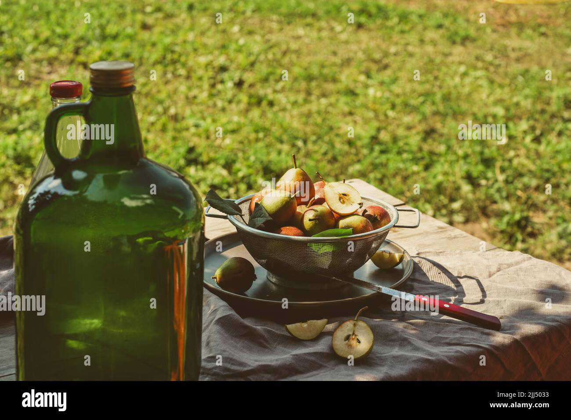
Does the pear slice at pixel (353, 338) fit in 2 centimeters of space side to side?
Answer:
no
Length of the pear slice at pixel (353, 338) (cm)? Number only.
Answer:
6.4
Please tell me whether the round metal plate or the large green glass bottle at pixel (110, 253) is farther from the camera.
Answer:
round metal plate
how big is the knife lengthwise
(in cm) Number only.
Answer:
21.4
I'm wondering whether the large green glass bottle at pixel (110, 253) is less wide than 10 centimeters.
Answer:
no
